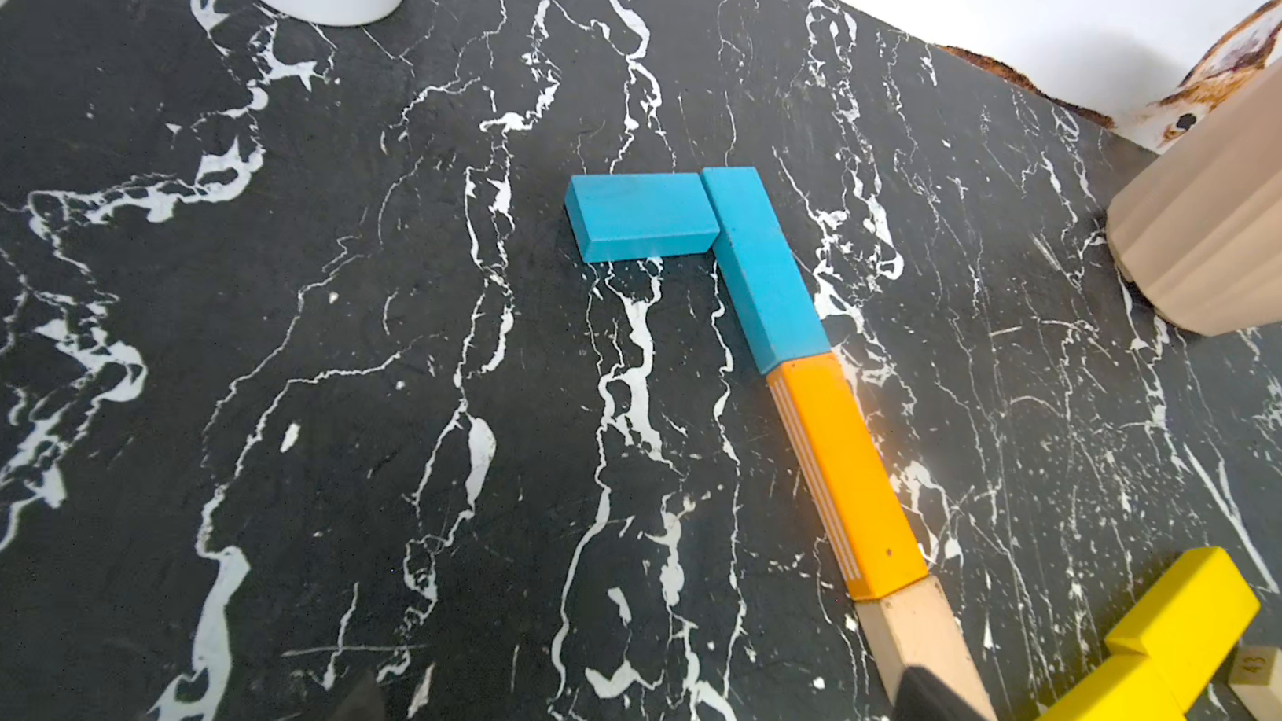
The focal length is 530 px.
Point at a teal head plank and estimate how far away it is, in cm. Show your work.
Location: (637, 215)
Edges: (570, 219), (714, 216)
Apparent span = √((714 − 570)² + (219 − 216)²) = 144 px
Physical span ≈ 6.1 cm
Depth = focal length × physical span ÷ apparent span = 530 × 6.1 ÷ 144 = 22.5 cm
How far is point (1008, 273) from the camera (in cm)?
30.7
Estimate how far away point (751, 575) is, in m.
0.188
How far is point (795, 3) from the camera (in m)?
0.341
